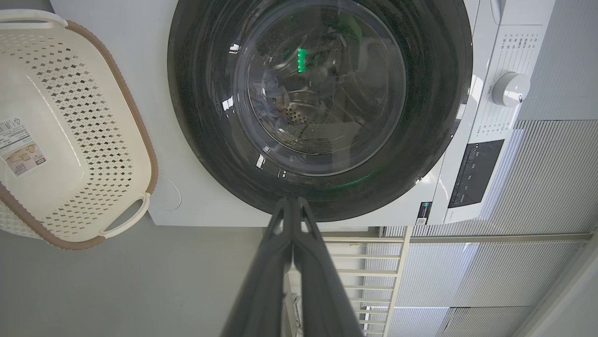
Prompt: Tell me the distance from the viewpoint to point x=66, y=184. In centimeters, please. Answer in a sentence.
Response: The distance from the camera to point x=66, y=184 is 39.0 centimetres.

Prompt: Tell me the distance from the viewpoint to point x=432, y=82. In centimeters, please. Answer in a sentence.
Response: The distance from the camera to point x=432, y=82 is 33.1 centimetres.

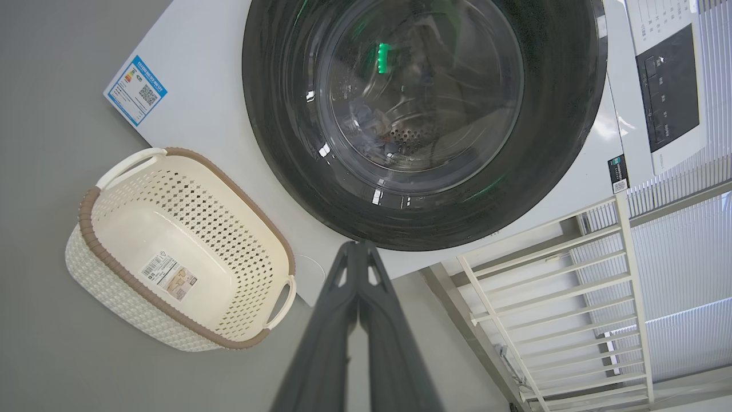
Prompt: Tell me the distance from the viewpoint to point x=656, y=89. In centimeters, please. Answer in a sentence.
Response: The distance from the camera to point x=656, y=89 is 33.5 centimetres.

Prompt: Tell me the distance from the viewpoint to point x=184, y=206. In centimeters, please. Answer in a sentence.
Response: The distance from the camera to point x=184, y=206 is 48.5 centimetres.

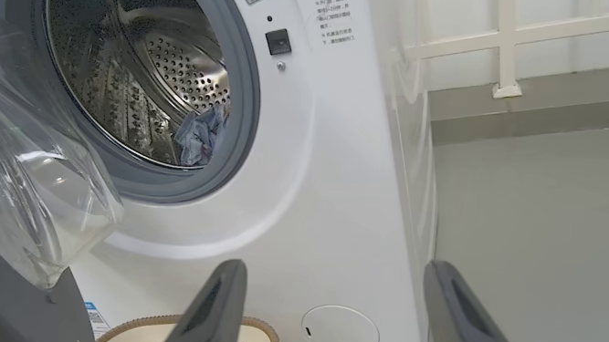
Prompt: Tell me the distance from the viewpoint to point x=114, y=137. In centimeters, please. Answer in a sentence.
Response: The distance from the camera to point x=114, y=137 is 63.1 centimetres.

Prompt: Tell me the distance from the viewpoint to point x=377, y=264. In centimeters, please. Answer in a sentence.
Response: The distance from the camera to point x=377, y=264 is 50.2 centimetres.

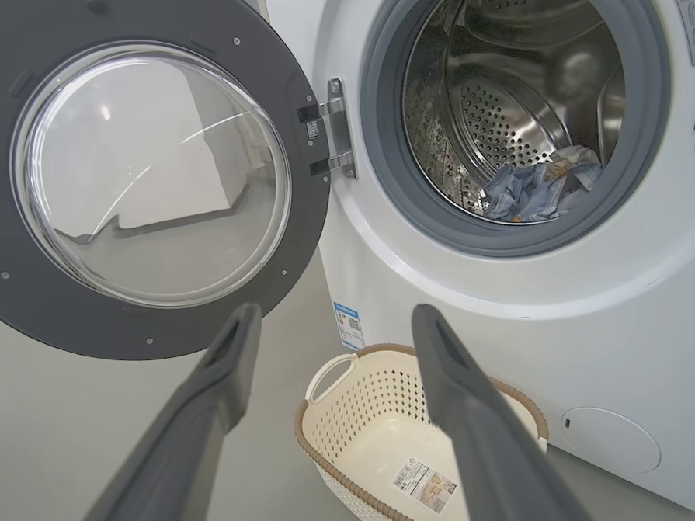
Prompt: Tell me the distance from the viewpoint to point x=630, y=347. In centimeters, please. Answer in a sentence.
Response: The distance from the camera to point x=630, y=347 is 40.1 centimetres.

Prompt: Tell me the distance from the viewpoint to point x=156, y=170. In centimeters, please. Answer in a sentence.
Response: The distance from the camera to point x=156, y=170 is 39.6 centimetres.

